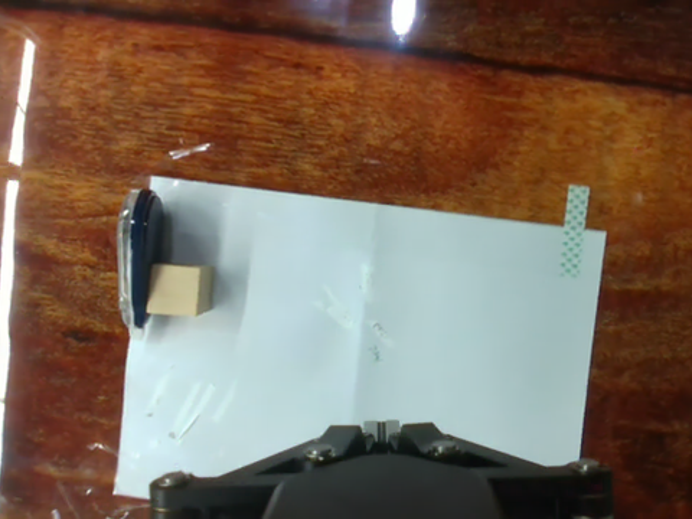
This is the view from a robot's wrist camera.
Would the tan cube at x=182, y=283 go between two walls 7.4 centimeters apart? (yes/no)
Yes.
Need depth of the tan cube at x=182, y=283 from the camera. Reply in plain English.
Somewhere near 39.5 centimeters.
